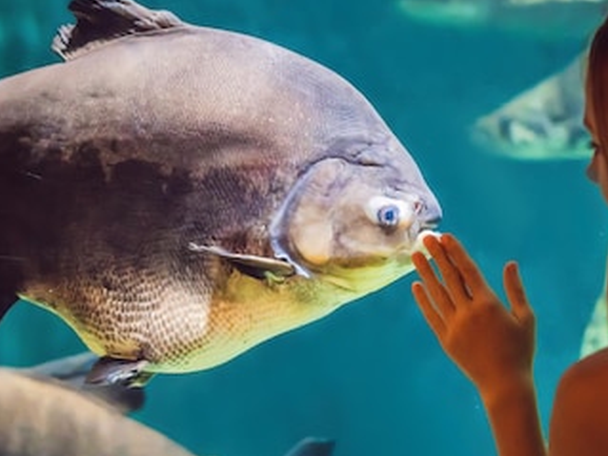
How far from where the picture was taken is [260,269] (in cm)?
151

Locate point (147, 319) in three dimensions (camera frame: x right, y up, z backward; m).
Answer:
(-0.25, -0.15, -1.61)

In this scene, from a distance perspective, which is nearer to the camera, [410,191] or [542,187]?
[410,191]

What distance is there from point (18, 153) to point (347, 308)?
11.0 feet

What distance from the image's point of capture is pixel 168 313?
62.9 inches

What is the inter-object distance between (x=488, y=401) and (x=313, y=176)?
0.46m

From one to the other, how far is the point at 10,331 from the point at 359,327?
1789mm

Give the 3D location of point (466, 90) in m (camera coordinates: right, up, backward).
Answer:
(0.87, 0.73, -5.22)

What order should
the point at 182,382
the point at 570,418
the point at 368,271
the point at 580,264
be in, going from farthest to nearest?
the point at 580,264
the point at 182,382
the point at 368,271
the point at 570,418

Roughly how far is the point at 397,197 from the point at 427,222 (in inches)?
2.5

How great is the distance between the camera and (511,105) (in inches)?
202

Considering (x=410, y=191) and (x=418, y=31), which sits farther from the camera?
(x=418, y=31)

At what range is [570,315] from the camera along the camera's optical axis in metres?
5.01

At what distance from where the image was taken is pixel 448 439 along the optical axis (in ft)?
17.0

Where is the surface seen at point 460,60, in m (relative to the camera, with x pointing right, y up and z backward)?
(0.84, 0.90, -5.26)

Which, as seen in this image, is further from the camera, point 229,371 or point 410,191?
point 229,371

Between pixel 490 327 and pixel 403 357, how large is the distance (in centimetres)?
391

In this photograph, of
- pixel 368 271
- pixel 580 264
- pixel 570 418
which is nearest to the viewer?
pixel 570 418

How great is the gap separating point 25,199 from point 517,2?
12.2 ft

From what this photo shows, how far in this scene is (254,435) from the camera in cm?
458

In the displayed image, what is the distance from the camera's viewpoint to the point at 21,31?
3.78 meters

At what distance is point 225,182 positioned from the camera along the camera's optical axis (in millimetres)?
1604

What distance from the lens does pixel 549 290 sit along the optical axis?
511 cm
